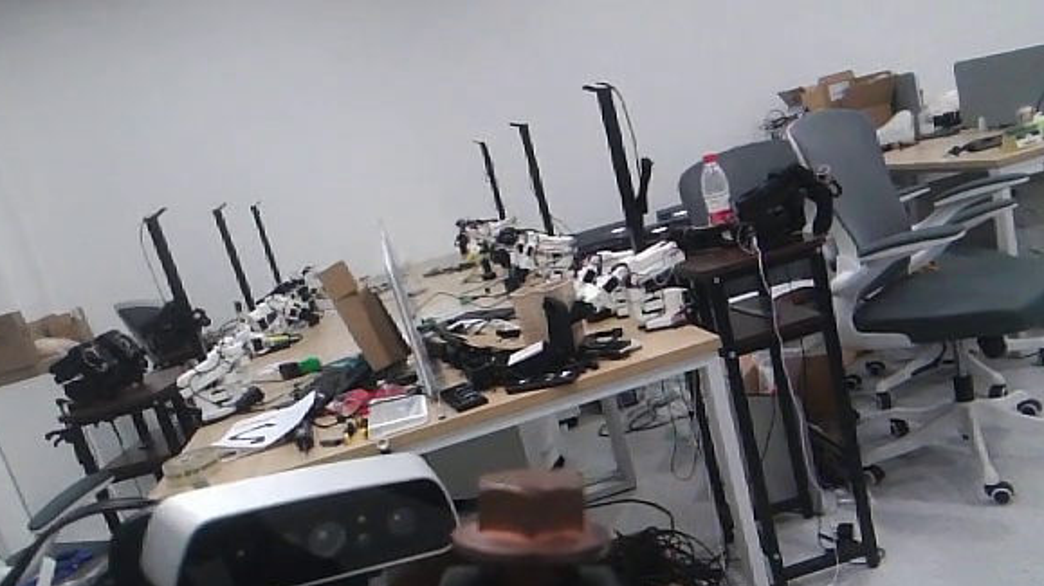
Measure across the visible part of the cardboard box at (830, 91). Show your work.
Actual size ≈ 43.7 cm
Edge pixels: (797, 87), (891, 100)
Size in the image = √((891 − 797)² + (100 − 87)²) = 95 px
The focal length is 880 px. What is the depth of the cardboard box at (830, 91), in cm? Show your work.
Depth = focal length × actual size / size in the image = 880 × 43.7 / 95 = 404.8 cm
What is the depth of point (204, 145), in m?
3.990
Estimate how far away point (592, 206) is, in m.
4.252
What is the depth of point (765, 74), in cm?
418.8
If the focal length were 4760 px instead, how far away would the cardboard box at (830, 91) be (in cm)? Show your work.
Depth = focal length × actual size / size in the image = 4760 × 43.7 / 95 = 2189.6 cm
